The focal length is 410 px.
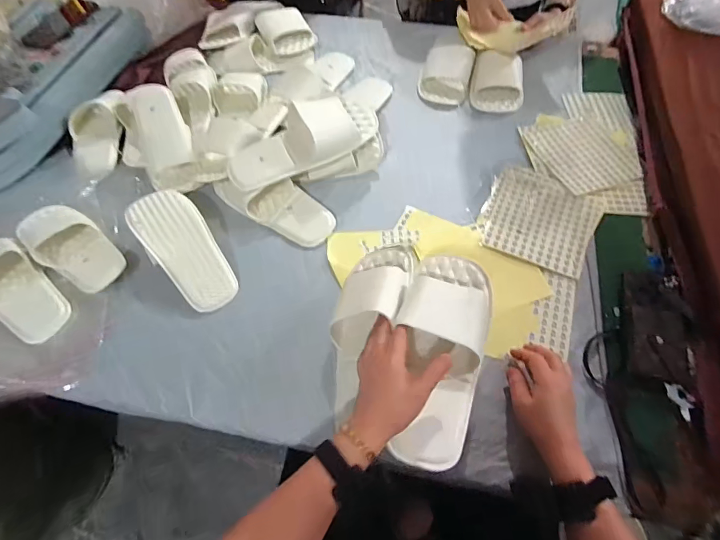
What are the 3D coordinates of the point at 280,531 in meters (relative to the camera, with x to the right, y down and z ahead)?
(-0.071, 0.233, 0.366)

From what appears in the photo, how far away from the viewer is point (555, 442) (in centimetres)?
45.7

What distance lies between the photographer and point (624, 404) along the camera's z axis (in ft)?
1.679

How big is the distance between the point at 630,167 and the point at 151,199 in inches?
32.81

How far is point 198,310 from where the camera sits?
0.610 metres

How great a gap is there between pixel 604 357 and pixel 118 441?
1202mm

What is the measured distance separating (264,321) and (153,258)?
7.86 inches

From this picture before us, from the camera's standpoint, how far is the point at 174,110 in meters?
0.787

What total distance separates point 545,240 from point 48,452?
1149 millimetres

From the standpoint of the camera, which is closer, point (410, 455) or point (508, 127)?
point (410, 455)

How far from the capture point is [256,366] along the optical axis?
1.902 ft

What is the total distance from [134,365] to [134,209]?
0.245 meters

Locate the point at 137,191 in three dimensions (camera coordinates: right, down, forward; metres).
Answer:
(-0.393, -0.139, 0.731)

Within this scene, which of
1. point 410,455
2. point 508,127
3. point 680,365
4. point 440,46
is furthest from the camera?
point 440,46

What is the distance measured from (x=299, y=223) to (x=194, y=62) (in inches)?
19.25

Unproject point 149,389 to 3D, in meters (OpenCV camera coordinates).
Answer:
(-0.289, 0.164, 0.568)

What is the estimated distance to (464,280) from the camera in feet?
1.807

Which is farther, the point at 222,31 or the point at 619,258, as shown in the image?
the point at 222,31

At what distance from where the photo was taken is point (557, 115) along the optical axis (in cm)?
80.6

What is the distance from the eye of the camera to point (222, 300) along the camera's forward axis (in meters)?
0.619

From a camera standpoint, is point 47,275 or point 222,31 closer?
point 47,275

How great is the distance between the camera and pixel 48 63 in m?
0.832

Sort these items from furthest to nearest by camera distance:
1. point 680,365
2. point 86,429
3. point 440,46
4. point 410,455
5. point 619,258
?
point 86,429 → point 440,46 → point 619,258 → point 680,365 → point 410,455
